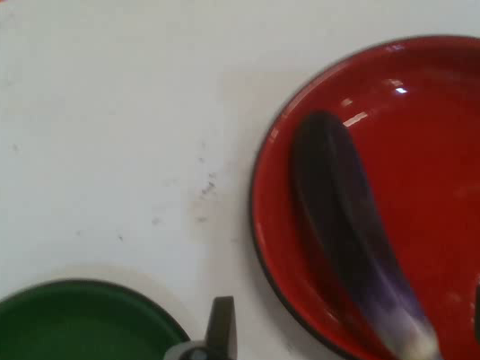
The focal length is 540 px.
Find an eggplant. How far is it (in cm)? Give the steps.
Position in the image: (330, 180)
Edge pixels: (334, 271), (390, 246)
Apparent size = sqrt((390 - 334)^2 + (271 - 246)^2) = 61 px
Real size ≈ 3.6 cm
Depth = focal length * real size / apparent size = 540 * 3.6 / 61 = 31.9 cm
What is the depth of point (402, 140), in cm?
39.9
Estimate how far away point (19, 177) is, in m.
0.460
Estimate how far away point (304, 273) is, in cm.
36.5
